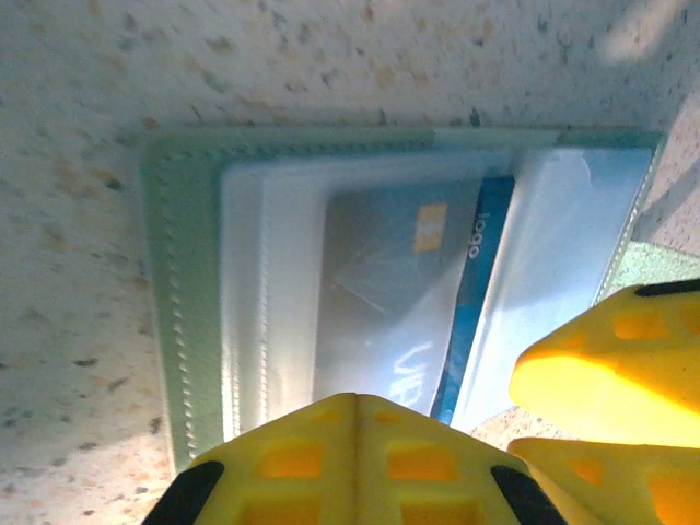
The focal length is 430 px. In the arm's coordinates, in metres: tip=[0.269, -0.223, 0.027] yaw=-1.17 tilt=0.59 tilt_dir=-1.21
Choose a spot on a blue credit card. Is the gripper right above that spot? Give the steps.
Blue credit card: at (497, 190)
Spot straight below the gripper: (318, 372)
Gap right in the image: about 0.053 m
Gap up in the image: about 0.037 m
Image right, in the arm's axes = (cos(yaw), sin(yaw)) = (cos(-1.17), sin(-1.17)) = (0.390, -0.921)
Image up, in the arm's axes = (-sin(yaw), cos(yaw)) = (0.921, 0.390)
Move = gap right * image right + gap up * image up = 0.053 * (0.390, -0.921) + 0.037 * (0.921, 0.390) = (0.055, -0.034) m
New position = tip + move = (0.269, -0.223) + (0.055, -0.034) = (0.324, -0.257) m
Distance to move = sqrt(0.055^2 + (-0.034)^2) = 0.065 m
Lined up (within 0.02 m)? 0.065 >= 0.02, so no
